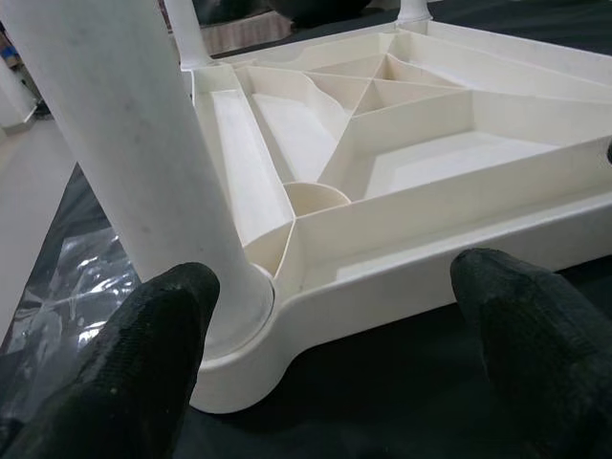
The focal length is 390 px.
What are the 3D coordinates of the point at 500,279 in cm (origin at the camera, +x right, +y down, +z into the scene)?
(4.0, 1.1, 8.0)

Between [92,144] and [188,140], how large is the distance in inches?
0.99

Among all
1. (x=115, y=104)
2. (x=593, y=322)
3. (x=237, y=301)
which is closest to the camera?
(x=593, y=322)

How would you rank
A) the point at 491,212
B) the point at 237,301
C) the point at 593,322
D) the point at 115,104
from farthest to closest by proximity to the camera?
the point at 491,212 > the point at 237,301 > the point at 115,104 > the point at 593,322

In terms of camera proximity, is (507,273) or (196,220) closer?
(507,273)

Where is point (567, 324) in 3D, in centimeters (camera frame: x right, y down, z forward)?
(4.3, 1.6, 6.4)

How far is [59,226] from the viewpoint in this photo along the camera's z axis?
0.29 metres

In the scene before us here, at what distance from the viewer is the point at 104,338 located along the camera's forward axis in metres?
0.07

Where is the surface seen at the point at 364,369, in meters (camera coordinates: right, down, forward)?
(0.023, 0.057, 0.156)

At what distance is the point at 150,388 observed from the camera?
0.211ft

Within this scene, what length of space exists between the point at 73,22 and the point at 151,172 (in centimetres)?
3.9

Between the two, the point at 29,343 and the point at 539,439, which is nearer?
the point at 539,439

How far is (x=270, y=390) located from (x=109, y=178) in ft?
0.33

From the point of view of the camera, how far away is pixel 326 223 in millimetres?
170

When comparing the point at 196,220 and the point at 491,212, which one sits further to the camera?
the point at 491,212

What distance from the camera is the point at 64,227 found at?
29.2 cm

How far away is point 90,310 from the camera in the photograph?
21.2 centimetres

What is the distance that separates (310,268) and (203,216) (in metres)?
0.07

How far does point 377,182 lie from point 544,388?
0.666 feet

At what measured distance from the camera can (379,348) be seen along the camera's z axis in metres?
0.16

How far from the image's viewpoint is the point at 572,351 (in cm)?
6.1

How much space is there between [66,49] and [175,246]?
0.06m

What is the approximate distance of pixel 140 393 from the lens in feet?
0.20
